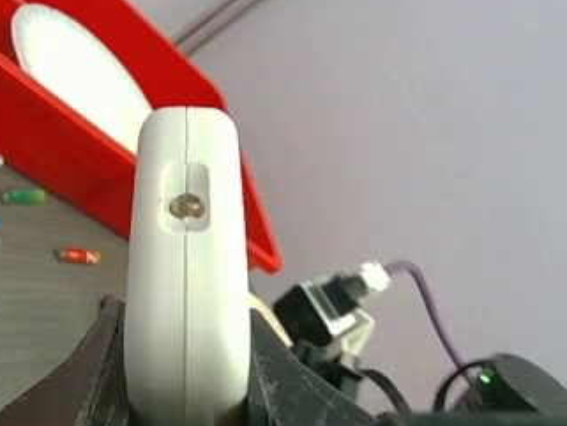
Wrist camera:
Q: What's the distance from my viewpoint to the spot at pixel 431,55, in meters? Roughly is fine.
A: Roughly 0.84 m
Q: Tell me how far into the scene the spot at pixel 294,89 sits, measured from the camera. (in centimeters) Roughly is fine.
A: Roughly 90 cm
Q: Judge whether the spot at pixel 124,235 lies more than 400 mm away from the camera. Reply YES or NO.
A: YES
